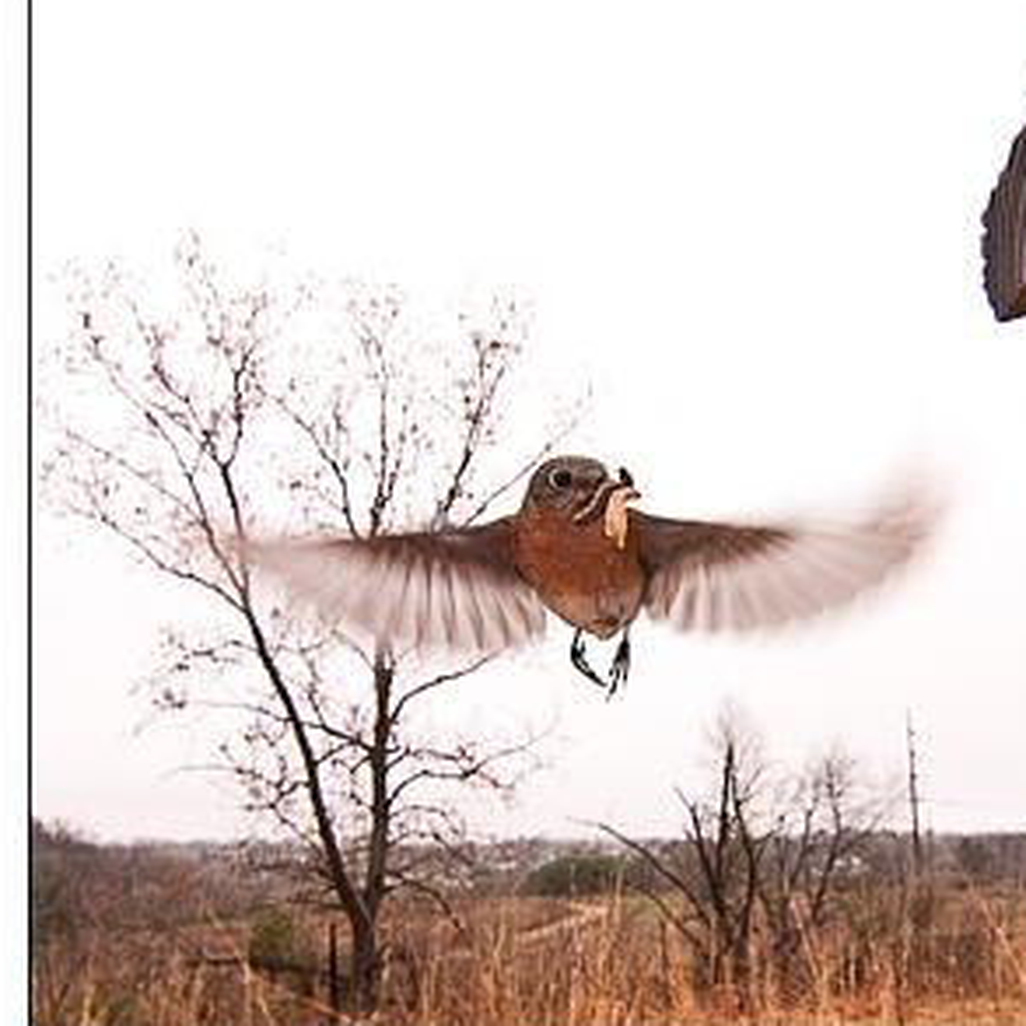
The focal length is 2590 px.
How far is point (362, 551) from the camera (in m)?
0.937
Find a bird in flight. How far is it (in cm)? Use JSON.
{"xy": [593, 569], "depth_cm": 90.7}
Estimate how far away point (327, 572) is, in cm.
93.7
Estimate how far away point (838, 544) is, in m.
0.922
